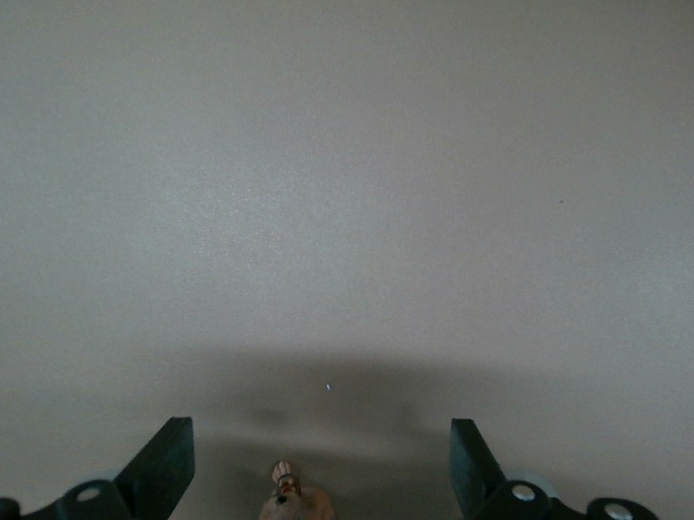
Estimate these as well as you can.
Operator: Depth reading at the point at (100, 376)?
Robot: About 21.5 cm.
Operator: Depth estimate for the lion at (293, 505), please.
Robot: Around 20.1 cm.
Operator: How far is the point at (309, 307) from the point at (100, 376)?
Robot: About 10.8 cm apart.
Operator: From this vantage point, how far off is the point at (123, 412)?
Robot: 21.5 cm from the camera.
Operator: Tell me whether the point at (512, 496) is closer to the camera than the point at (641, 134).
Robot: Yes.
